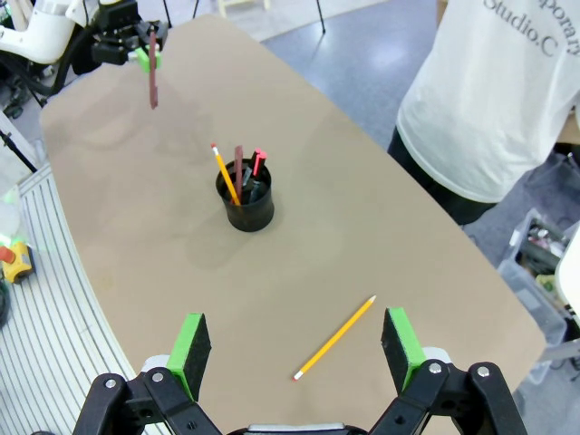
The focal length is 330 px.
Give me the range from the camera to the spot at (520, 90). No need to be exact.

Approx. 43 centimeters

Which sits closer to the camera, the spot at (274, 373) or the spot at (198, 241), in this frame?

The spot at (274, 373)

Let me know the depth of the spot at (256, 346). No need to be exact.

Approx. 48 centimeters

